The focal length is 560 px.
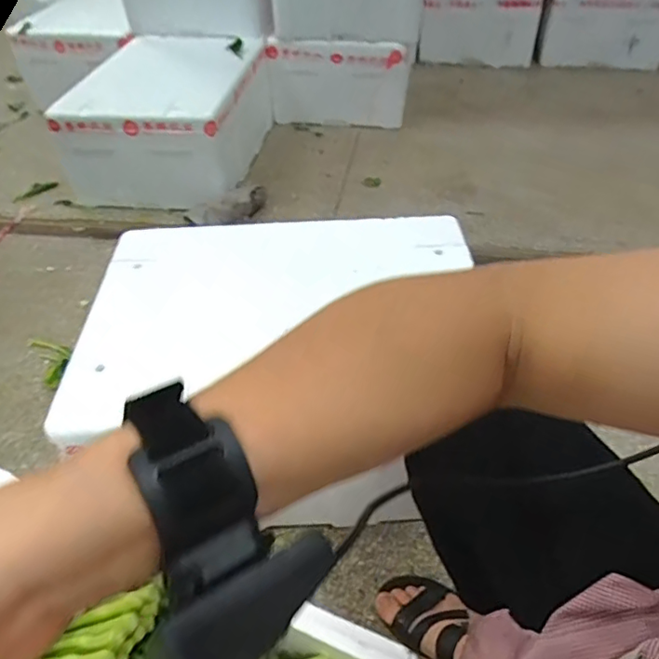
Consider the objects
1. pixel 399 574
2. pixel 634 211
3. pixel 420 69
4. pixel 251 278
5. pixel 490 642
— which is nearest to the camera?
pixel 490 642

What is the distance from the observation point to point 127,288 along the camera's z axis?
89.0 centimetres

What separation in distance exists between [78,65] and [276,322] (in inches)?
59.71

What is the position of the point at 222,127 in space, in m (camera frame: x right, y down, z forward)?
(-0.282, -0.533, 1.484)

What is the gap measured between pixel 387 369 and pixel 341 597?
0.640 meters

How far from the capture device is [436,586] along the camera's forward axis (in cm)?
74.6

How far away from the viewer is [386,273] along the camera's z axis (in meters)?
0.927

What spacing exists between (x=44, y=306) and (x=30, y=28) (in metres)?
1.306

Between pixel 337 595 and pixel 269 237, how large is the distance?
0.560m

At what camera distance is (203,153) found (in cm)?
142.3

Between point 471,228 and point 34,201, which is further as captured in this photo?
point 34,201

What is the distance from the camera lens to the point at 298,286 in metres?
0.985

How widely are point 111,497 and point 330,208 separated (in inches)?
56.15

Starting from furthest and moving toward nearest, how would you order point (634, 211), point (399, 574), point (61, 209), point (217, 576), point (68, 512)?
point (61, 209), point (634, 211), point (399, 574), point (217, 576), point (68, 512)

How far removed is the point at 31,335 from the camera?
1180mm

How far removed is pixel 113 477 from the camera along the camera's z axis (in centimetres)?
17.6

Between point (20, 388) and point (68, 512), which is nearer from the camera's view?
point (68, 512)

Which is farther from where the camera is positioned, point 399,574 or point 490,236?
point 490,236

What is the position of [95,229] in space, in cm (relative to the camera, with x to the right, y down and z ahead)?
(-62.4, -26.7, 149.7)

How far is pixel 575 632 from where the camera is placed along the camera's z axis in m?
0.425

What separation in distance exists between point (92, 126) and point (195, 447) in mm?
1424

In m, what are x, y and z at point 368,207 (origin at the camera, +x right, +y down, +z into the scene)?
(0.106, -0.335, 1.536)

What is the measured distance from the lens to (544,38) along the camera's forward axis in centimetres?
235.9
